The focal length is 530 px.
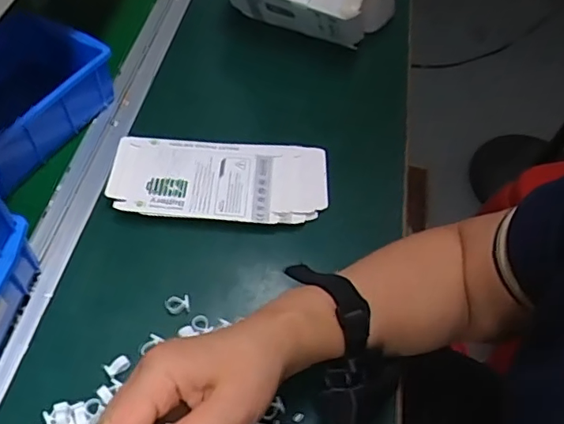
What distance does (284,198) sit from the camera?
1.659 feet

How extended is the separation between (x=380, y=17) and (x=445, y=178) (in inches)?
37.10

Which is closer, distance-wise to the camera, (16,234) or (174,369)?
(174,369)

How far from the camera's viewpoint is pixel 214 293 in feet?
1.50

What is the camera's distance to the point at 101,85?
1.831 feet

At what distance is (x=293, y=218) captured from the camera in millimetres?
498

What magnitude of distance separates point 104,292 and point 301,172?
21.4 centimetres

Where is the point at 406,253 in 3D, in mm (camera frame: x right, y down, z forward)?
(98, 33, 419)

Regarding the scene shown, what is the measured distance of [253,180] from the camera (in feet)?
1.68

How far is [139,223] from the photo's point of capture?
0.49 meters

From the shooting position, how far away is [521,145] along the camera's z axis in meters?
1.43

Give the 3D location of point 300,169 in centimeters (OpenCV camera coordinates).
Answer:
(1.8, -4.2, 52.8)

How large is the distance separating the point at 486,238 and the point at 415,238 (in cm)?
5.5

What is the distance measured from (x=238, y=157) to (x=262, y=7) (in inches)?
9.08

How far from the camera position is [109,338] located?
0.42 meters

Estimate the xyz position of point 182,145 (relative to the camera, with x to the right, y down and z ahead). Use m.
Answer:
(-0.099, -0.066, 0.530)

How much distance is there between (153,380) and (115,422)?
0.091 feet

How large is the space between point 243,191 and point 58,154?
20.2 cm

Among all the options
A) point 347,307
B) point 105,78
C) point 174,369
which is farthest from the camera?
point 105,78

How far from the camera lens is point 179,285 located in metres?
0.46

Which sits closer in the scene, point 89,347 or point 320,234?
point 89,347

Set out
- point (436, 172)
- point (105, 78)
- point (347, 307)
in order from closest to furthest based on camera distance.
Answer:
1. point (347, 307)
2. point (105, 78)
3. point (436, 172)

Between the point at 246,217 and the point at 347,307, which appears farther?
the point at 246,217
